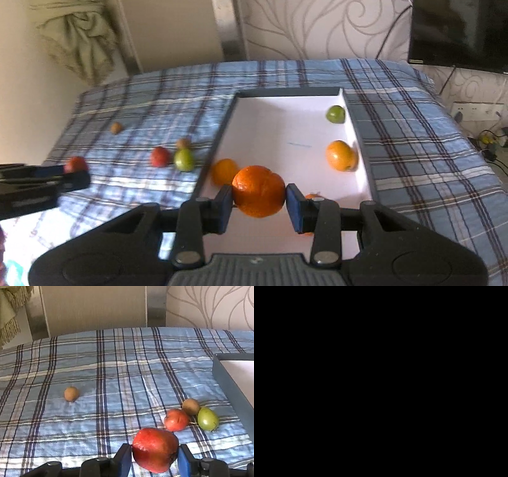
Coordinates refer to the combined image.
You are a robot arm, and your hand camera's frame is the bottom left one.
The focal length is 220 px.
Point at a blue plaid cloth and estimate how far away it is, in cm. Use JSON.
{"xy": [38, 419], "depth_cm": 30.2}
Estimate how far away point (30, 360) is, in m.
0.419
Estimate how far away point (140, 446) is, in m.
0.144
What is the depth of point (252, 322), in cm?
68.4
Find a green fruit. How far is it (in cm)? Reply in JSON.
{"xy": [207, 418], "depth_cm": 28.2}
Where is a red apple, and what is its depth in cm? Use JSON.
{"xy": [155, 453], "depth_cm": 14.0}
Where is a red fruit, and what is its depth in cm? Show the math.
Pixel: (175, 419)
Endpoints: (164, 420), (190, 420)
Span in pixels = 190 - 164 = 26 px
True span ≈ 3.5 cm
Distance = focal length × true span / span in pixels = 220 × 3.5 / 26 = 29.6 cm
